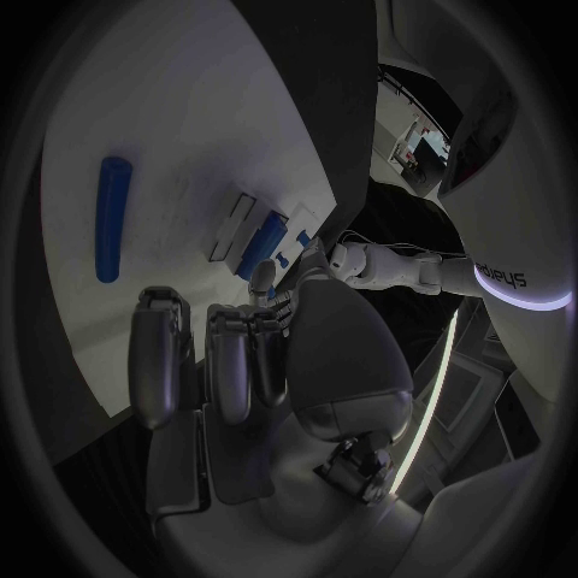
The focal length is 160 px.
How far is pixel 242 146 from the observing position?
0.295 ft

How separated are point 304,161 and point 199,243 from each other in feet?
0.40

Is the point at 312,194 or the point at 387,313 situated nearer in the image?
the point at 312,194

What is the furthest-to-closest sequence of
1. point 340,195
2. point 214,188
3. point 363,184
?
1. point 363,184
2. point 340,195
3. point 214,188

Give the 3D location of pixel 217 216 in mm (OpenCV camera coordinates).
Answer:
(-53, -45, 115)

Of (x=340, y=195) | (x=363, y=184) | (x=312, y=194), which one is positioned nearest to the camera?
(x=312, y=194)

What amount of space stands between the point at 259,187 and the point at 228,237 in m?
0.04

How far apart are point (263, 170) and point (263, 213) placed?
0.03 metres

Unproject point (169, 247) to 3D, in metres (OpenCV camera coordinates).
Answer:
(-0.083, -0.024, 0.097)

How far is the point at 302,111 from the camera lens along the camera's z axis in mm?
100

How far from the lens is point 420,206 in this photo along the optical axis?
106.4cm

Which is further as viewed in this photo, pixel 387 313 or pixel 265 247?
pixel 387 313

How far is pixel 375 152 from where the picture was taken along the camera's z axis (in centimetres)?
122.6

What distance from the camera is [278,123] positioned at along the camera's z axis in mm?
95

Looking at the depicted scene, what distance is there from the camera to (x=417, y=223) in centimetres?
106.6

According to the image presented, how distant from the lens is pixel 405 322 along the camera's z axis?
112.7 centimetres

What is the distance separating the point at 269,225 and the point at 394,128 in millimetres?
1753

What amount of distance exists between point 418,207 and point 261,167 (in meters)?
1.60

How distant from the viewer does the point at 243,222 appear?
0.13 m

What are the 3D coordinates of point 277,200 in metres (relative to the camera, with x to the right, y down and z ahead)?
(-0.008, -0.075, 0.163)

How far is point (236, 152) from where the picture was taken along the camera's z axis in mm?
90

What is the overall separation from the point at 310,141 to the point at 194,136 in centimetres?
11.3

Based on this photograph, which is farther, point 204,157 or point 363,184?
point 363,184
